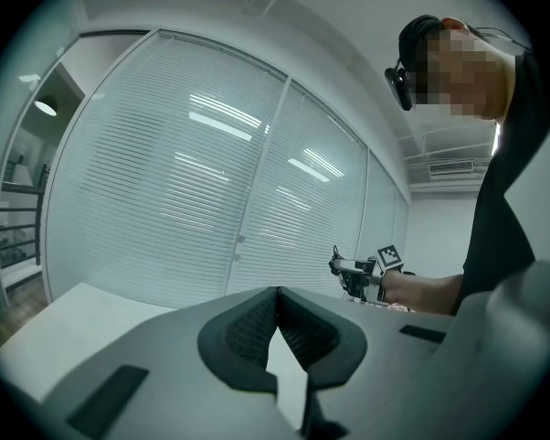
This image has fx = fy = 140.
the depth at the surface at (x=316, y=212)? Use cm.

It's 102.5 cm away.

Work out how far the surface at (x=197, y=243) is from the camera's viewpoint. Use cm.

I'd say 64.6 cm.

Of the surface at (x=222, y=160) and the surface at (x=309, y=284), which has the smaller depth?

The surface at (x=222, y=160), I think.

What is the distance between the camera and the surface at (x=380, y=241)? Use cm.

Roughly 170.2 cm.

At what distance from the camera does the surface at (x=280, y=100) appear? Use cm.

It's roughly 81.7 cm from the lens.

